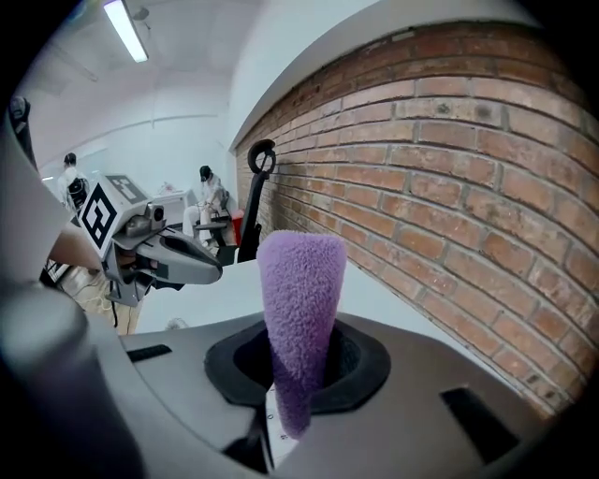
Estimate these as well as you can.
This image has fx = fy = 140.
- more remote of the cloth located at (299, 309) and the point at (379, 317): point at (379, 317)
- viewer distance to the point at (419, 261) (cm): 27
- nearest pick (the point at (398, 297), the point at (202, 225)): point at (398, 297)
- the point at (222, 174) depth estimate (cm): 246
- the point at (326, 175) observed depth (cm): 49
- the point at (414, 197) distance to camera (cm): 26
